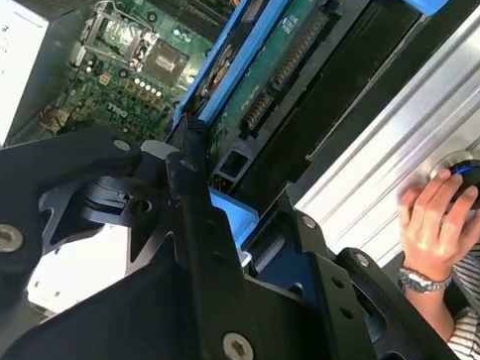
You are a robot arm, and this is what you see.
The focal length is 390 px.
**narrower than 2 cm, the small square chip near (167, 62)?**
No

